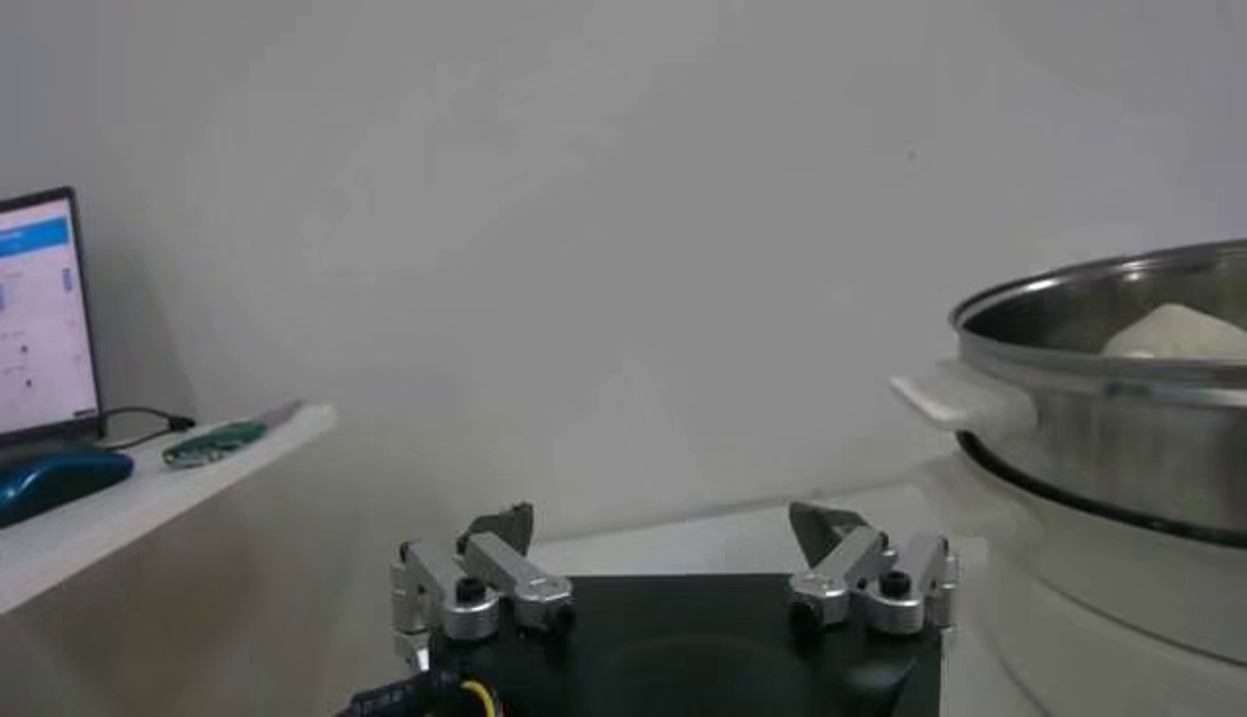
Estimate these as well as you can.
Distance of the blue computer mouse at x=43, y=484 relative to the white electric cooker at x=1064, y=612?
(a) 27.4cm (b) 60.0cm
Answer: (b)
